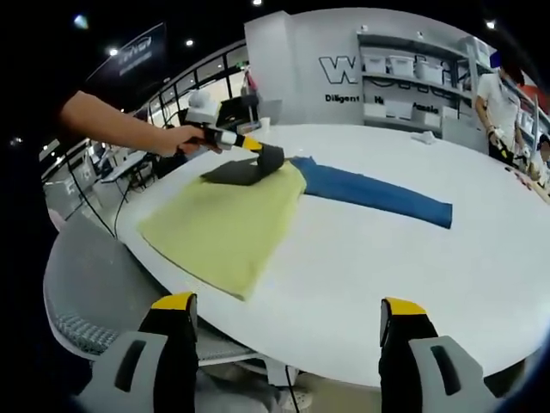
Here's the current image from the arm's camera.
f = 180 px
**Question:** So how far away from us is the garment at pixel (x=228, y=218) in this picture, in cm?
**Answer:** 32.6 centimeters

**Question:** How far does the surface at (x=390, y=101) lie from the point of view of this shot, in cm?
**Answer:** 164.6 centimeters

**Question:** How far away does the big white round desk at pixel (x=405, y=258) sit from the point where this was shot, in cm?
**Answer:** 20.1 centimeters

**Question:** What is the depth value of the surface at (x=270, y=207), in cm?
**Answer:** 33.7 centimeters

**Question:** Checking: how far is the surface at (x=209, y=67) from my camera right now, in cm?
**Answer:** 288.8 centimeters

